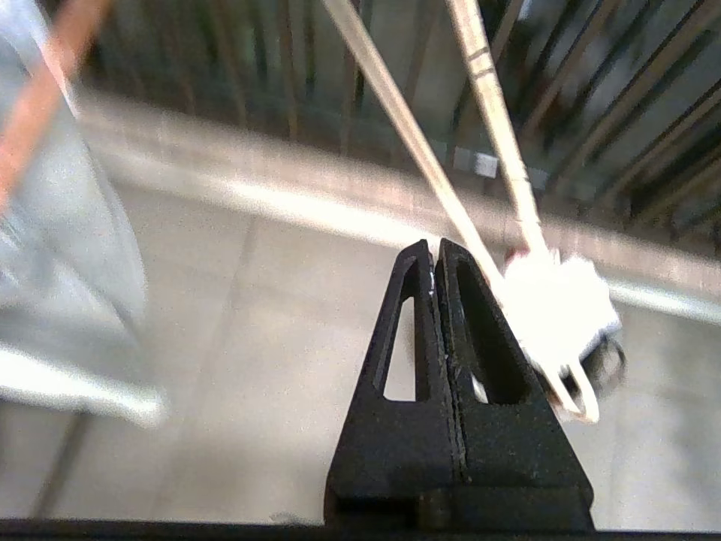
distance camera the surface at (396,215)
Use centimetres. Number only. 125
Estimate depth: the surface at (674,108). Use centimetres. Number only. 84
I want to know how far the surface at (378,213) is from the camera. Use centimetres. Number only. 127
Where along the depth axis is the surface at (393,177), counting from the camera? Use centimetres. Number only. 128
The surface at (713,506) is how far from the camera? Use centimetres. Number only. 132
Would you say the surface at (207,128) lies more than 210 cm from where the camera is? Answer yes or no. No.
